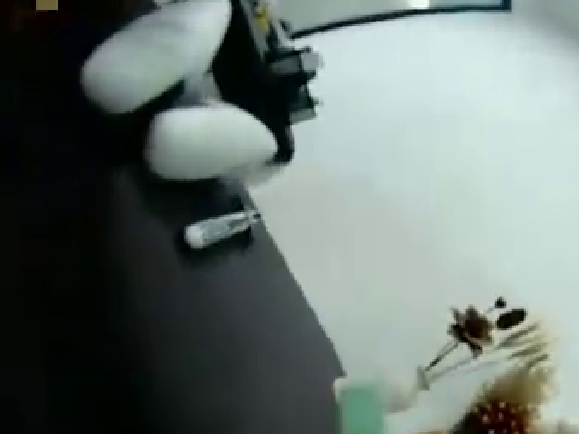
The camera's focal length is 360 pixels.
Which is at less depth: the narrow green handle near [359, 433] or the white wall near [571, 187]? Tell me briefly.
The narrow green handle is closest.
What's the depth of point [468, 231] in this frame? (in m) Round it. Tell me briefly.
Its depth is about 0.78 meters.
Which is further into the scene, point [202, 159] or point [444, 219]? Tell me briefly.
Point [444, 219], by depth.
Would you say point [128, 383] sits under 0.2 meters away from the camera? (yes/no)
yes
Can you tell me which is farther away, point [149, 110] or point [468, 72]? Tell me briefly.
Point [468, 72], by depth.
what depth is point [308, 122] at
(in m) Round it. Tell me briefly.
The depth is 1.28 meters.
